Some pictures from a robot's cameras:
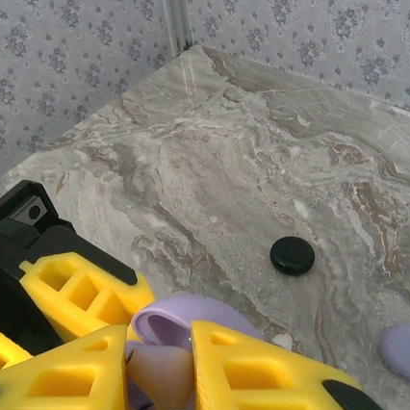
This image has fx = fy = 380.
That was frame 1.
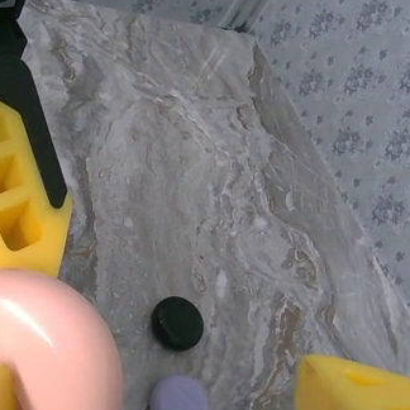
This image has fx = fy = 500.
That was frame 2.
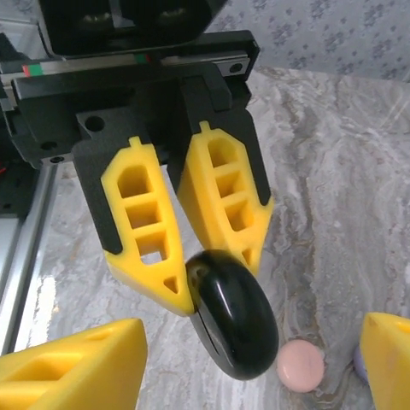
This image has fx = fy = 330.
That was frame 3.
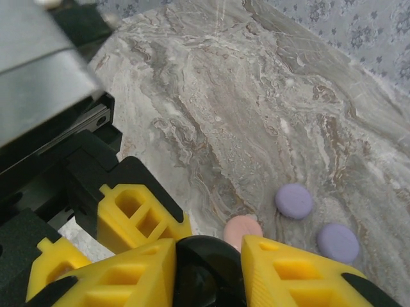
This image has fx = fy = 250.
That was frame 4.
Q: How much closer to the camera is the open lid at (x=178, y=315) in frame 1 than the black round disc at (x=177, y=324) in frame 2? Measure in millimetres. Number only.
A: 339
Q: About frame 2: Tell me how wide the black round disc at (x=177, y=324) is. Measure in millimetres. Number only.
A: 49
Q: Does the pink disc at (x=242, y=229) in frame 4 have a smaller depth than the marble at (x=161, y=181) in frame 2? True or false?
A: true
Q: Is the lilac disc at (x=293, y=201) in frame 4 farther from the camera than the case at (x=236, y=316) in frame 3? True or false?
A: true
